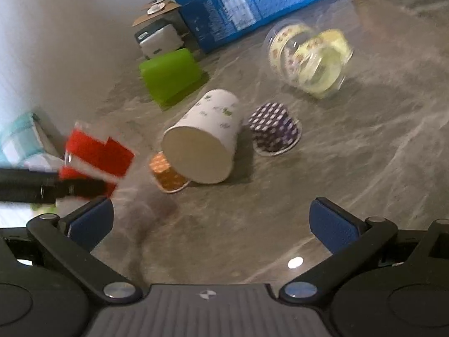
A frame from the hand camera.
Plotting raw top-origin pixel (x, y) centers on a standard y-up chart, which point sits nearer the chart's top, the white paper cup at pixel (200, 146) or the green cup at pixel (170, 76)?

the white paper cup

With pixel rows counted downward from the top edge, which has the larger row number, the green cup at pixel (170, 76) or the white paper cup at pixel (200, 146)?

the white paper cup

